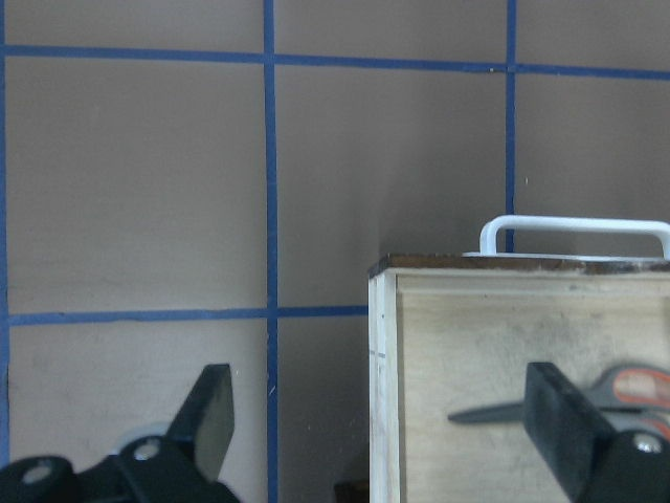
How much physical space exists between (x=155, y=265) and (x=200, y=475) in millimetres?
398

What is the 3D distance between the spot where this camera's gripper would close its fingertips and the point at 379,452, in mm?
209

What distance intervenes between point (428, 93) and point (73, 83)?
13.06 inches

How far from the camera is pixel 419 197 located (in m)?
0.484

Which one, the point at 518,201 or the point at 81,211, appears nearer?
the point at 81,211

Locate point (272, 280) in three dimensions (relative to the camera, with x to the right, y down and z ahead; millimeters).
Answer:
(-67, 29, 467)

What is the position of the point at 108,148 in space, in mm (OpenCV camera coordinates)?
(-215, -93, 447)

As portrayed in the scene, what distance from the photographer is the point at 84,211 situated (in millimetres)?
445

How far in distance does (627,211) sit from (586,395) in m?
0.230

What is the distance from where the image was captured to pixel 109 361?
1.476 feet

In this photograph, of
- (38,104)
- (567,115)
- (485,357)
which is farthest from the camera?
(567,115)

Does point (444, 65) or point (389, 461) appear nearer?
point (389, 461)

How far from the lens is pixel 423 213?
1.590ft

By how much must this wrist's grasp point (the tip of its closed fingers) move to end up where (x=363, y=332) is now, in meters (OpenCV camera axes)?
(0.009, 0.042, 0.320)

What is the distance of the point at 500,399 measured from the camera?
15.02 inches

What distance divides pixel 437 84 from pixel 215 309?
30.8cm

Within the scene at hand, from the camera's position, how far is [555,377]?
130 mm

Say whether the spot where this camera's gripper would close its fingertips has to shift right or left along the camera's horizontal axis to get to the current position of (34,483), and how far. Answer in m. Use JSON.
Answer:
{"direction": "left", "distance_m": 0.068}

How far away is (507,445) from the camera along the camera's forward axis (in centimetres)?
37.6

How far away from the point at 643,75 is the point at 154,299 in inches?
21.45

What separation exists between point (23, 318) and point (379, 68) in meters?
0.404

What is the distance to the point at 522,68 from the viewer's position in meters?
0.496

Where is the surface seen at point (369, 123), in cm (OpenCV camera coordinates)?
(2.5, -12.4, 47.7)

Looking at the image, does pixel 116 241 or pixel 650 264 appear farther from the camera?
pixel 116 241

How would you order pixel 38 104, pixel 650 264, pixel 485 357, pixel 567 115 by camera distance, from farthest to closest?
pixel 567 115 → pixel 38 104 → pixel 485 357 → pixel 650 264

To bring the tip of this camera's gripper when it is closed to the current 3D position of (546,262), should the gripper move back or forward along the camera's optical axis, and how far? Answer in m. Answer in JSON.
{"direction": "forward", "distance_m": 0.175}

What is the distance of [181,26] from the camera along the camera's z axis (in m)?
0.454
